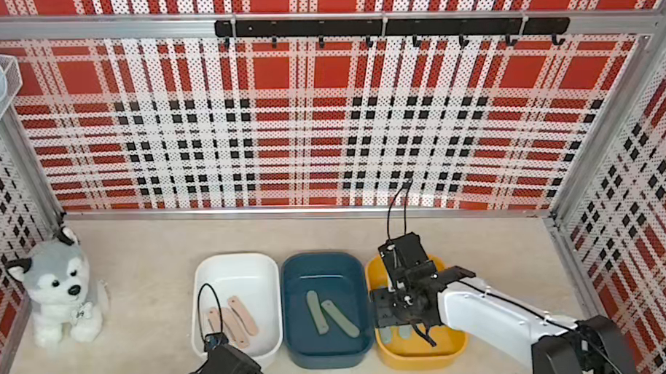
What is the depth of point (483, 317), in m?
0.631
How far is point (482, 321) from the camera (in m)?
0.634
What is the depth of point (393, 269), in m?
0.805
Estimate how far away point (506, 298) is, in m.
0.632
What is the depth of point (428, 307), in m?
0.725
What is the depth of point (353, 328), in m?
1.031
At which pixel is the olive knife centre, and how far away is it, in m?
(312, 299), 1.076 m
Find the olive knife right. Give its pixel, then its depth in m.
(352, 329), 1.030 m
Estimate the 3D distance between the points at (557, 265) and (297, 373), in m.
0.621
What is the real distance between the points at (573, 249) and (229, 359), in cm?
94.2
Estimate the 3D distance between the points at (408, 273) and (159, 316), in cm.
53.7
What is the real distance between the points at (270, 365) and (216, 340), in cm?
22.8
